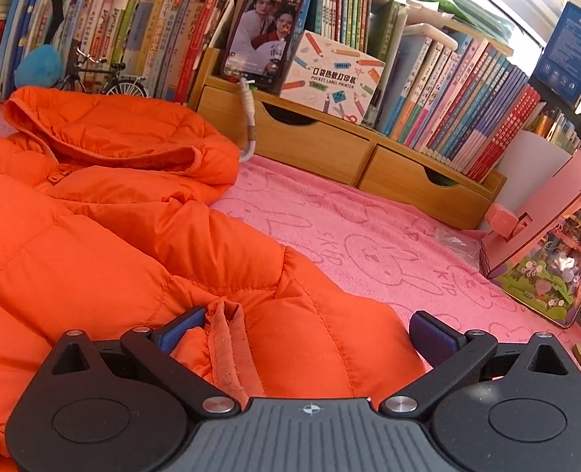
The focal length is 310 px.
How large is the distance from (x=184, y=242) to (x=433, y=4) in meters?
0.436

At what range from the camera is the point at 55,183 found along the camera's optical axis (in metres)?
0.165

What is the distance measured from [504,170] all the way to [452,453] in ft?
1.749

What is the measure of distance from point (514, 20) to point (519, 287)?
0.605 meters

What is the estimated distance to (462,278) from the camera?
0.316 m

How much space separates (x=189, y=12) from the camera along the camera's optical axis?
1.042ft

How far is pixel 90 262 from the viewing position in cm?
11.9

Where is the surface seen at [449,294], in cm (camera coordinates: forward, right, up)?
(27.9, 15.8, -5.9)

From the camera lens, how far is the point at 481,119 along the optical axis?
1.353 ft

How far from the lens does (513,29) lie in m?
0.364

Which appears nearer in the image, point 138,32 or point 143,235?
point 143,235

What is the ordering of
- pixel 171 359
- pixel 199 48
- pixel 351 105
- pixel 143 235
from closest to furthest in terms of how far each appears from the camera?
pixel 171 359 < pixel 143 235 < pixel 199 48 < pixel 351 105

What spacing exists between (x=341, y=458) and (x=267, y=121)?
0.373 metres

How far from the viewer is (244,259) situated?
0.531 ft

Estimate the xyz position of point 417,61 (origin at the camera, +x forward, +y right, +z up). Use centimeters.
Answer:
(35.6, 17.1, 24.4)

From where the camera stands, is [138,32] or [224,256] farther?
[138,32]

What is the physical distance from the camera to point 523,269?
316mm

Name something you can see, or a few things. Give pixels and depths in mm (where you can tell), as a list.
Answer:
- orange puffer jacket (97,220)
- phone (263,33): 343 mm
- pink display house (562,244): 289 mm
- hood (130,132): 259 mm
- pink cloth (367,244): 307 mm
